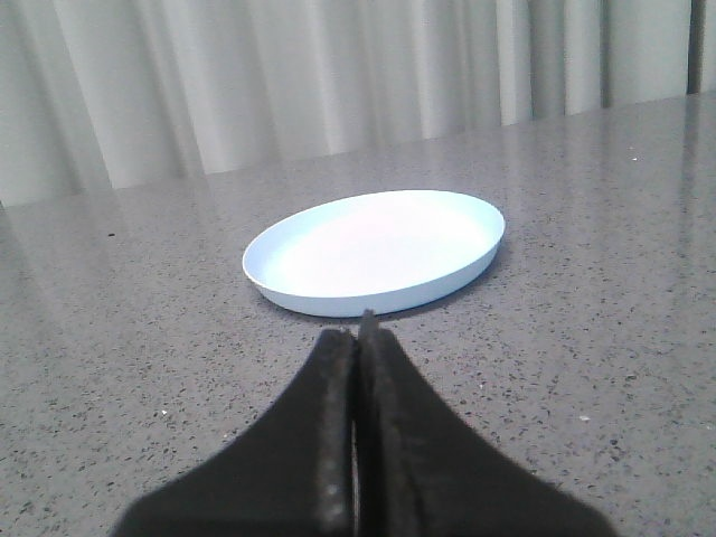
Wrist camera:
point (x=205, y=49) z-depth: 26.9 inches
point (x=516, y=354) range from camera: 10.5 inches
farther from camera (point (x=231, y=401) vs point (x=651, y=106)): Point (x=651, y=106)
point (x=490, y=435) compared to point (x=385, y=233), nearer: Point (x=490, y=435)
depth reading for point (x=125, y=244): 20.7 inches
